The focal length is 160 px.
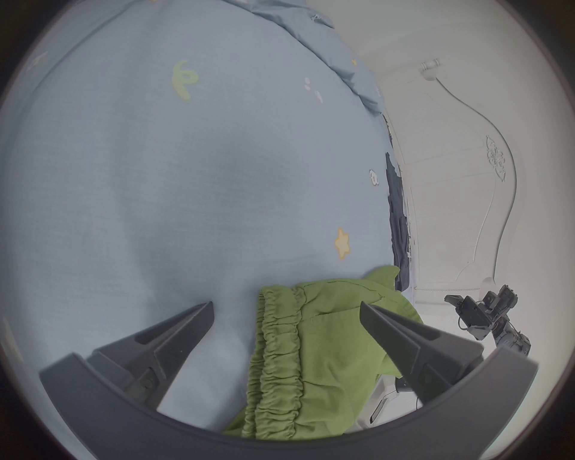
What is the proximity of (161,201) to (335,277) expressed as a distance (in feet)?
0.57

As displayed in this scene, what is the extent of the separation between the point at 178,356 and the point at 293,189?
142mm

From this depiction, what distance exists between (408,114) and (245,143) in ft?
3.52

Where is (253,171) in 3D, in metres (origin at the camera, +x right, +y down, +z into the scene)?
(-0.026, -0.045, 0.113)

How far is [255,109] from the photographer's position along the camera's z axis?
11.9cm

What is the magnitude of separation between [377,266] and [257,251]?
27.0 centimetres

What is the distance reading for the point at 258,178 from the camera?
0.12m

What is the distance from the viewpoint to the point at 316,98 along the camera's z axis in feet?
0.66

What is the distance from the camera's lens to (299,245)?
137mm

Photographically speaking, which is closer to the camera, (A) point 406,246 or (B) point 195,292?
(B) point 195,292

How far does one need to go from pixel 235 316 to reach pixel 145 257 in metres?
0.07

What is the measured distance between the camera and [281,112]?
0.464 feet

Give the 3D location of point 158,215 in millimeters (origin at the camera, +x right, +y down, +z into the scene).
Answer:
(-70, -8, 69)

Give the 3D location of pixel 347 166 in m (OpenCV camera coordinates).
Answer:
(0.097, -0.103, 0.231)

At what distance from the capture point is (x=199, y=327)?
0.07m

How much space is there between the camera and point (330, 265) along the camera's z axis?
167 mm

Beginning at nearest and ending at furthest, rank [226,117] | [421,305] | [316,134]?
[226,117] < [316,134] < [421,305]

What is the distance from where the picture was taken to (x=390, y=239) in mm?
369

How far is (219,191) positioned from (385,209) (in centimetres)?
40.6

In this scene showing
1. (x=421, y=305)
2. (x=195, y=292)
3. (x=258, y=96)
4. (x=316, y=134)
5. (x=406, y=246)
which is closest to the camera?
(x=195, y=292)

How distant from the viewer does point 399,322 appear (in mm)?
61

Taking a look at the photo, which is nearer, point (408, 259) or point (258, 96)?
point (258, 96)

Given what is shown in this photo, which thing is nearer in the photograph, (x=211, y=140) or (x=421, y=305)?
(x=211, y=140)
